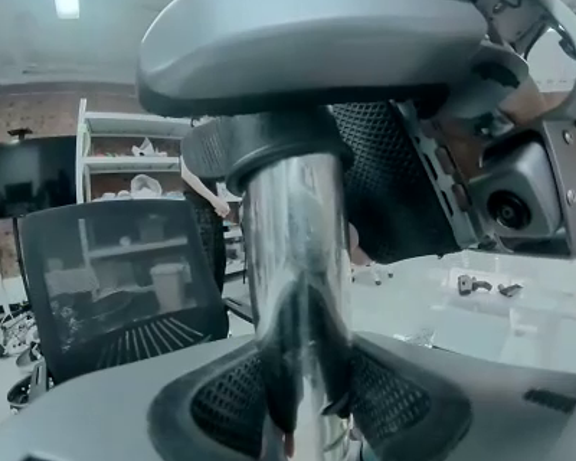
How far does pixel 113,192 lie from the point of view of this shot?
roughly 234 centimetres
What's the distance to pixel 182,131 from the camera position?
roughly 256 centimetres
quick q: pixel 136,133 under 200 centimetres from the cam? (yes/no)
no
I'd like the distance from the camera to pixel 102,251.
roughly 50 centimetres
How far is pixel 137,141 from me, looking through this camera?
roughly 249 centimetres
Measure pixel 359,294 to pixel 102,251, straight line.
roughly 227 centimetres
